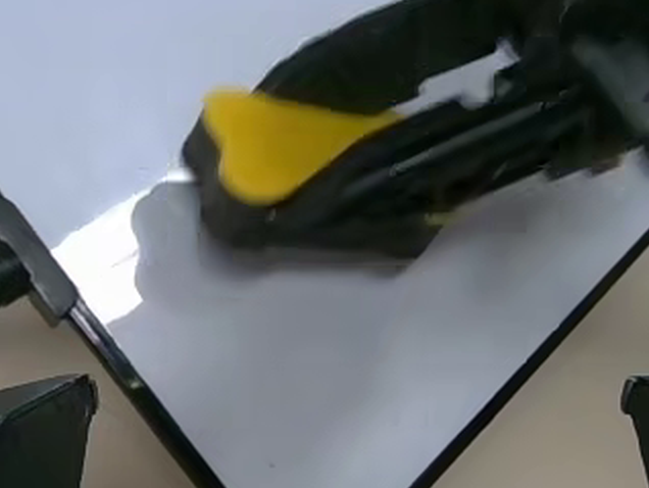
### Which object has the greater depth, the eraser near <280, 145> or the board near <54, 25>? Answer in a sentence.
In this photo, of the eraser near <280, 145> and the board near <54, 25>, the more distant one is the board.

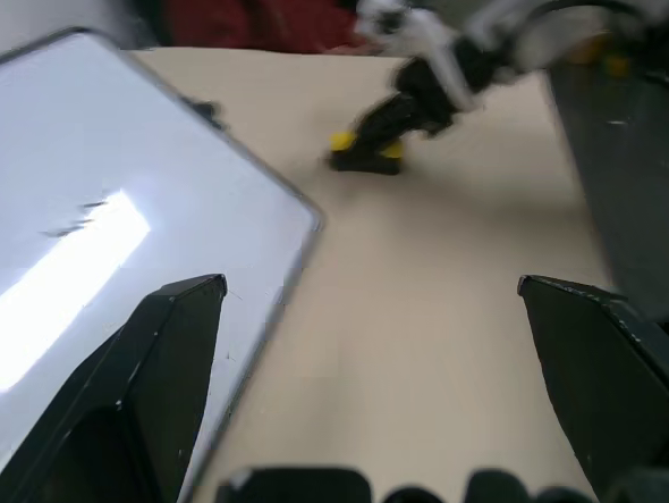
### Which object has the greater depth, the board near <90, 227> or the eraser near <364, 161>? Answer in a sentence.
In this photo, of the board near <90, 227> and the eraser near <364, 161>, the more distant one is the eraser.

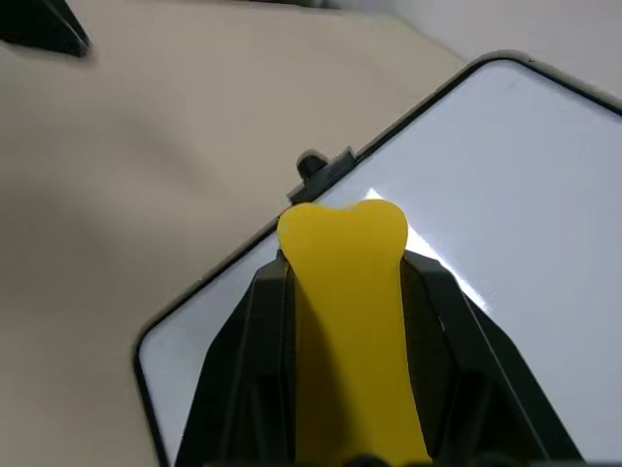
### Which object has the greater depth, point <445, 188> or the eraser near <345, 291>? Answer in a sentence.
In this photo, of point <445, 188> and the eraser near <345, 291>, the more distant one is point <445, 188>.

